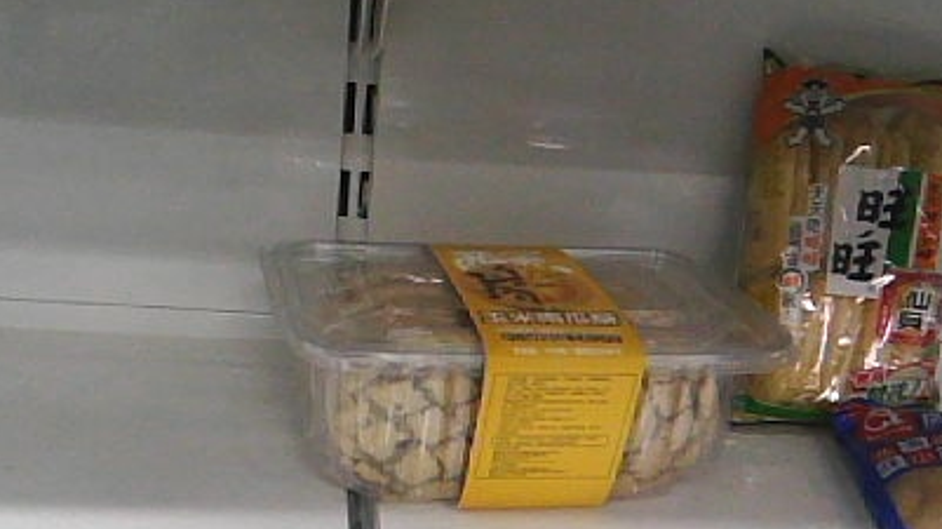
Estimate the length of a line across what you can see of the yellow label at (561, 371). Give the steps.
True size ≈ 7.4 cm
Edge pixels: (484, 379), (645, 363)
Size in the image = √((645 - 484)² + (379 - 363)²) = 162 px
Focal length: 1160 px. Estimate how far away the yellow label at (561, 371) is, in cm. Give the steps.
Distance from the camera = focal length × true size / size in the image = 1160 × 7.4 / 162 = 53.0 cm
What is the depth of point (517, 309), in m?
0.545
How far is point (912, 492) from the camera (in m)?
0.562
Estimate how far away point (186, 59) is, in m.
0.647
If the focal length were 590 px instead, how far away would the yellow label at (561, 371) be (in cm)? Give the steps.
Distance from the camera = focal length × true size / size in the image = 590 × 7.4 / 162 = 27.0 cm
